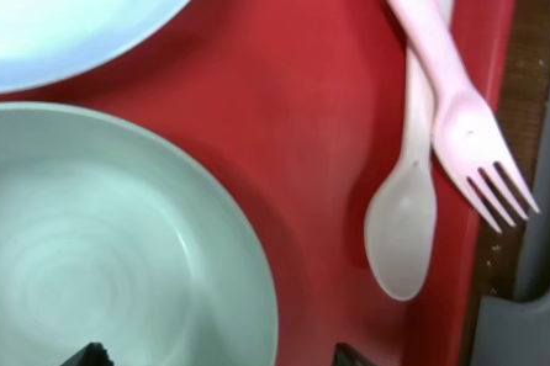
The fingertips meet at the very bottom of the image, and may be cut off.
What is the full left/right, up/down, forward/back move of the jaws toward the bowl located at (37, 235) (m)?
0.062 m to the left, 0.009 m up and 0.048 m forward in the gripper frame.
